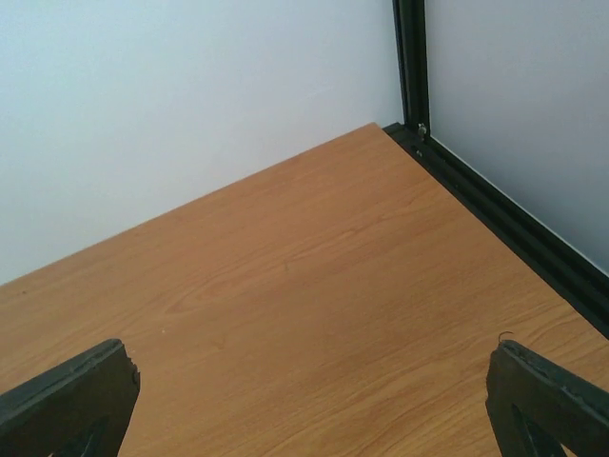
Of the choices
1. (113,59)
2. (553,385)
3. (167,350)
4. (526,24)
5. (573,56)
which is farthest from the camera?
(113,59)

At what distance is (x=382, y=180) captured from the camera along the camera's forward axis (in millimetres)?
476

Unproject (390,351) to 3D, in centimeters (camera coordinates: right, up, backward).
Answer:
(7.4, -10.7, -32.0)

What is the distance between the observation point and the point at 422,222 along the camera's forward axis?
411mm

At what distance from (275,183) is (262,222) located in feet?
0.252

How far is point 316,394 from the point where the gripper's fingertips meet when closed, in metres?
0.241

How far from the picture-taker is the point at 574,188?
0.348 m

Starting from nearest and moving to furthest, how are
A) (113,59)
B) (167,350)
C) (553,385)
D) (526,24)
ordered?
(553,385), (526,24), (167,350), (113,59)

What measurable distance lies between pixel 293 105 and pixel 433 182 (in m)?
0.216

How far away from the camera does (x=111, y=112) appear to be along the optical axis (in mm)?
449

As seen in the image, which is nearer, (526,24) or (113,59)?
(526,24)

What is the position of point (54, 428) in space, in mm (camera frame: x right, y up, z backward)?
(-44, -36, -66)

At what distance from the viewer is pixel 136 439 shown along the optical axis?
1.075ft

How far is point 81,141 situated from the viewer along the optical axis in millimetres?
459

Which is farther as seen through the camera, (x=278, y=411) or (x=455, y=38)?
(x=455, y=38)

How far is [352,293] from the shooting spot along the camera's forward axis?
37.2cm

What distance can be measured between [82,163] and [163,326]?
24.1 cm

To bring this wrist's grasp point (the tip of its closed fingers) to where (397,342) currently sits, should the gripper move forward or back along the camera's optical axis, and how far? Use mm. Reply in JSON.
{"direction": "forward", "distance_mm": 229}

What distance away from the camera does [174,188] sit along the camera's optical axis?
539 mm

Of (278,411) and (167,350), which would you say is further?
(167,350)

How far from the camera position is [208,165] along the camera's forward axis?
0.534 m

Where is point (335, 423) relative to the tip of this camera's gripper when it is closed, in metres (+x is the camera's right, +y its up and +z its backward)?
(0.023, -0.120, -0.197)

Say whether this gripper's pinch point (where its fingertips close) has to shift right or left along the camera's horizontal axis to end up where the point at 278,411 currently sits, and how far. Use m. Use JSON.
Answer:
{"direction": "left", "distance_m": 0.023}

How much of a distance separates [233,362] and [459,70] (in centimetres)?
41.5

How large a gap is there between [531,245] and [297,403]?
0.273 metres

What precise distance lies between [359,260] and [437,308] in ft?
0.314

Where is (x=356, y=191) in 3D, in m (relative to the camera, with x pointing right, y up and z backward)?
(0.065, 0.046, -0.474)
